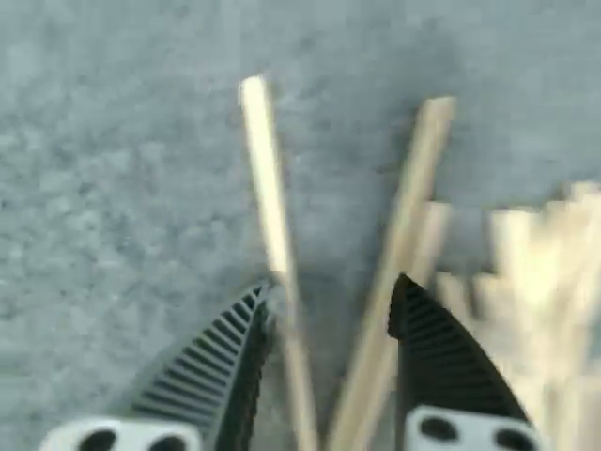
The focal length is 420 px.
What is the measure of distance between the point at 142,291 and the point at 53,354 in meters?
0.030

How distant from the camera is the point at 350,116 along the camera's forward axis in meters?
0.121

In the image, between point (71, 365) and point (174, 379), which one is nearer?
point (174, 379)

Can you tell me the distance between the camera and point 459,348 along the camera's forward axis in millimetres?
97

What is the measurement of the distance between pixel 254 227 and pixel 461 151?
6.9cm

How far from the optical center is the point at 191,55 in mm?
105

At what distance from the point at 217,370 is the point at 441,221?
0.085 meters

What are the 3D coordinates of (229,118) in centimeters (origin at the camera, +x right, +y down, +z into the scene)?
(-1.8, -2.8, 11.2)

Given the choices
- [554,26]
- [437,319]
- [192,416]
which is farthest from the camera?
[554,26]

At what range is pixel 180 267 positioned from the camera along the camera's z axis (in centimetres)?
12.1

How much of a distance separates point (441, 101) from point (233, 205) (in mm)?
68

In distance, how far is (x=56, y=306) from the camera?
0.115 m

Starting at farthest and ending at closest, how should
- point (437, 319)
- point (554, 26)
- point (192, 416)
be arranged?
1. point (554, 26)
2. point (437, 319)
3. point (192, 416)

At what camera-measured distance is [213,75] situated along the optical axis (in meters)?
0.108

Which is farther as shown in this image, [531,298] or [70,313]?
[531,298]

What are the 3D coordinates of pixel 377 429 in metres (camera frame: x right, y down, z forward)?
(0.030, 0.076, 0.160)

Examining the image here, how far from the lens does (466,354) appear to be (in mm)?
94

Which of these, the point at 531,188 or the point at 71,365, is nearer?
the point at 71,365

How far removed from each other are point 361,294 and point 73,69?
0.336 feet

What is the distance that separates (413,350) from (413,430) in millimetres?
25

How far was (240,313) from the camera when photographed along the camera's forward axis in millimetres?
110

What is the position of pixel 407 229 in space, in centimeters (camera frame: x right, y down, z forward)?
(3.4, 0.1, 13.4)

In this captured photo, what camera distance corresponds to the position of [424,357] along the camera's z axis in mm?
94
